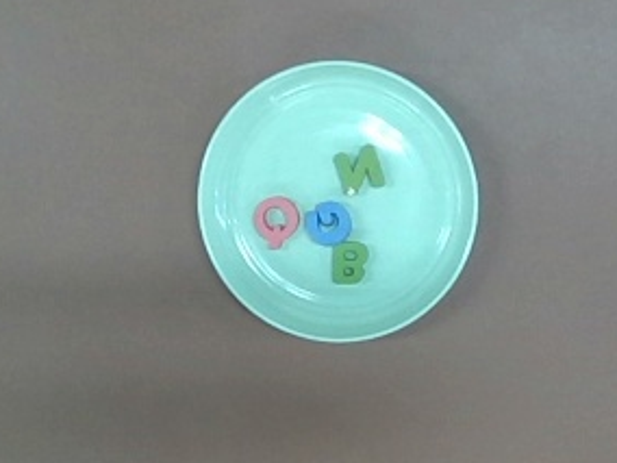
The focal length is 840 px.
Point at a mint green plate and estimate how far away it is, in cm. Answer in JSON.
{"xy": [337, 174], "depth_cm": 61.3}
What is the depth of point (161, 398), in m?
0.647
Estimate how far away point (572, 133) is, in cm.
60.6
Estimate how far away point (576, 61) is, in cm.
59.8
